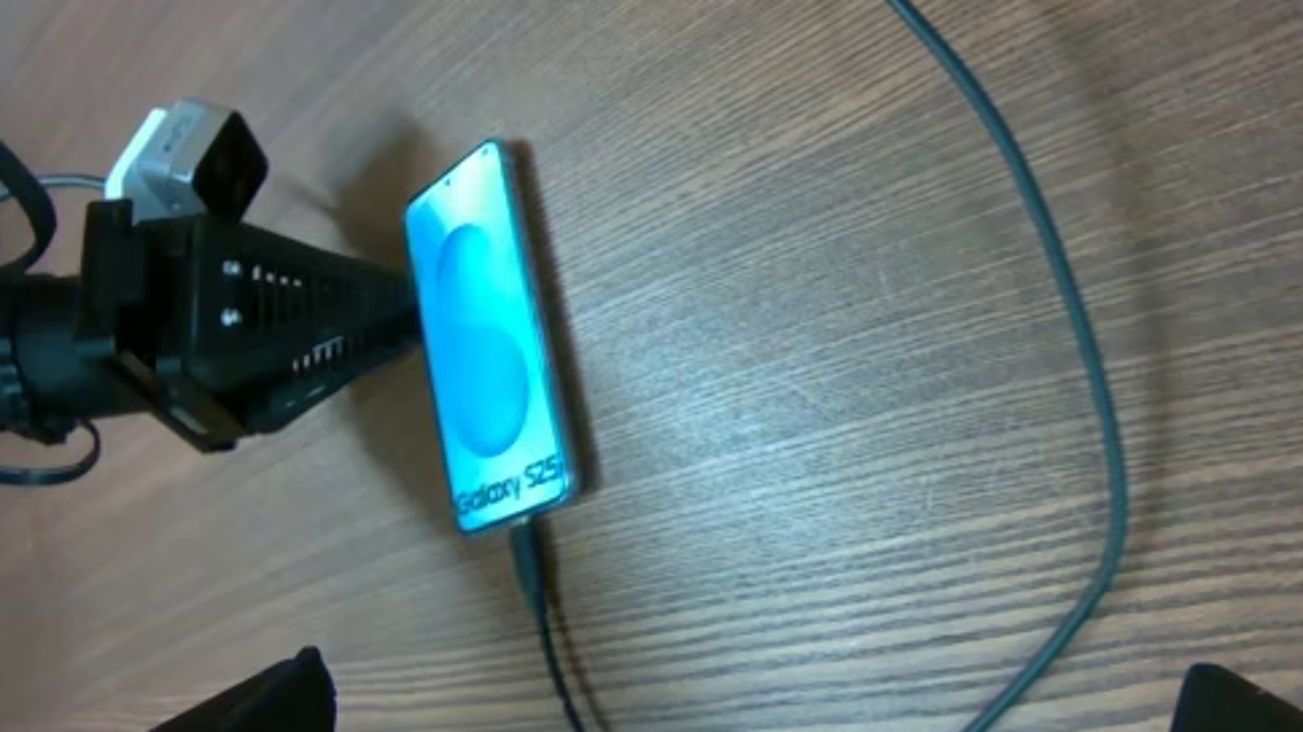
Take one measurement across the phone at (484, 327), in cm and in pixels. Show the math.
Actual span ≈ 14.3 cm
Opposite edges: (455, 164), (519, 516)
Span in pixels = √((519 − 455)² + (516 − 164)²) = 358 px
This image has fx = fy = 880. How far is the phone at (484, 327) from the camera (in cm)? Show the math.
Depth = focal length × actual span ÷ span in pixels = 880 × 14.3 ÷ 358 = 35.2 cm
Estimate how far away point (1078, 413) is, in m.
0.219
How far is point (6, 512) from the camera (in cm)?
66.2
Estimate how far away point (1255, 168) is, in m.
0.198
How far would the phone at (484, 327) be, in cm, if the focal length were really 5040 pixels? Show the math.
Depth = focal length × actual span ÷ span in pixels = 5040 × 14.3 ÷ 358 = 201.3 cm
